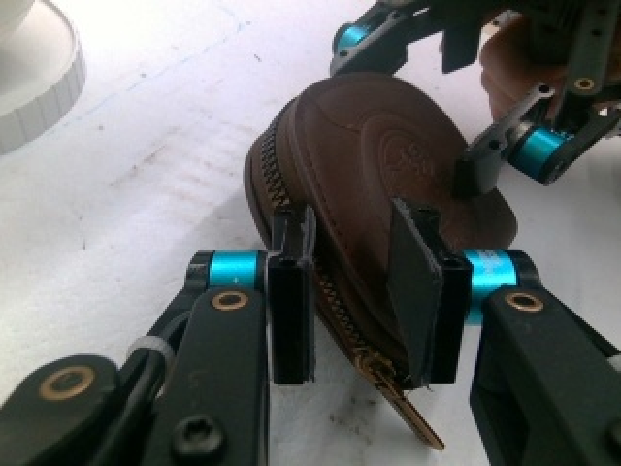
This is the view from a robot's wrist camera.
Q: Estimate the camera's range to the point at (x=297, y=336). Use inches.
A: About 3.1 in.
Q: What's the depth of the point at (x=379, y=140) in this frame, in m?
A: About 0.131 m.
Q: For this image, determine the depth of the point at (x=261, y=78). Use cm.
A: About 24.1 cm.
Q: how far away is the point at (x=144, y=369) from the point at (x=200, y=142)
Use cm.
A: About 14.4 cm.
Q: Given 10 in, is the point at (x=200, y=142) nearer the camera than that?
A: Yes.
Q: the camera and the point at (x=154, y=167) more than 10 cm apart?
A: Yes.
